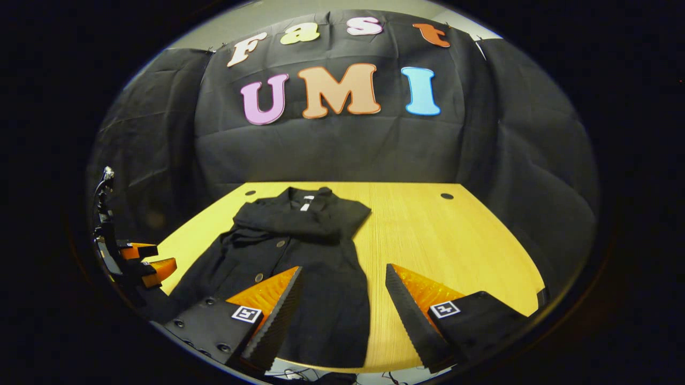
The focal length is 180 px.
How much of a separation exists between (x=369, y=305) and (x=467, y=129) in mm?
909

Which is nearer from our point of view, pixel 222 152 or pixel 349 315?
pixel 349 315

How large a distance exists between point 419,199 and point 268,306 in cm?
61.4

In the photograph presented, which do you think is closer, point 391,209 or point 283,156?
point 391,209

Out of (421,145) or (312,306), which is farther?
(421,145)

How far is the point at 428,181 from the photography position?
2.513 feet

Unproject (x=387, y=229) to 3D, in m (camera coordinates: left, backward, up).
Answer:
(-0.122, -0.428, -0.056)

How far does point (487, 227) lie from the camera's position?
380 millimetres

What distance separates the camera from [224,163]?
860 millimetres

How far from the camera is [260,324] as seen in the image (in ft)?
0.212

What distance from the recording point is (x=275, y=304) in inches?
3.45

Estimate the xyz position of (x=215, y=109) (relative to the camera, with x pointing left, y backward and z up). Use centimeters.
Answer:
(72.6, -68.0, 66.5)

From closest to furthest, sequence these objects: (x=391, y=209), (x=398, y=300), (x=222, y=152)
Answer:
(x=398, y=300) < (x=391, y=209) < (x=222, y=152)

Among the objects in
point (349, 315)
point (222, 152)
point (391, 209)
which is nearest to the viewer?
point (349, 315)

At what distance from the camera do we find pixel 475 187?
0.733m

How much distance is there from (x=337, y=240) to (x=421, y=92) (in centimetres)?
78.2

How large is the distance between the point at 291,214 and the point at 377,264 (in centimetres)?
24.7

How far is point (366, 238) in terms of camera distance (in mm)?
399

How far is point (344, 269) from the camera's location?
1.011 ft

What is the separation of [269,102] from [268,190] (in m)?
0.512

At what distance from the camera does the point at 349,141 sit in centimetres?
73.7

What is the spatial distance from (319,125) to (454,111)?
2.132 ft

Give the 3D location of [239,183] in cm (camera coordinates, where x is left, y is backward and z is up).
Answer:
(59.1, -91.9, 17.7)
